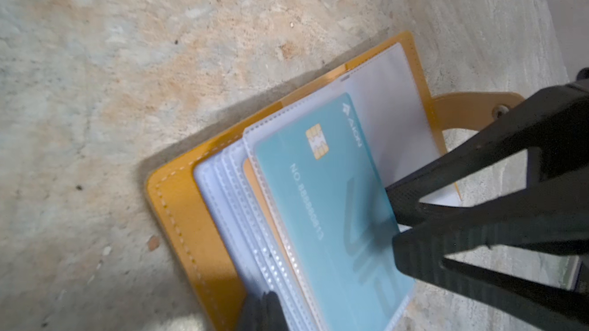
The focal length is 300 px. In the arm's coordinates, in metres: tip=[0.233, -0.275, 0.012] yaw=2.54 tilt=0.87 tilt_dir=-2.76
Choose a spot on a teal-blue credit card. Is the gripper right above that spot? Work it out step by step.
Teal-blue credit card: pixel (332, 208)
Where the gripper would land: (243, 303)
Error right in the image ≈ 0.029 m
Error up in the image ≈ 0.028 m
Image right, in the arm's axes = (cos(yaw), sin(yaw)) = (cos(2.54), sin(2.54)) = (-0.824, 0.566)
Image up, in the arm's axes = (-sin(yaw), cos(yaw)) = (-0.566, -0.824)
Move = error right * image right + error up * image up = 0.029 * (-0.824, 0.566) + 0.028 * (-0.566, -0.824) = (-0.040, -0.007) m
Goal = tip + move = (0.233, -0.275) + (-0.040, -0.007) = (0.193, -0.282) m
Distance to move = sqrt((-0.040)^2 + (-0.007)^2) = 0.041 m
Lined up (within 0.02 m)? 0.041 >= 0.02, so no
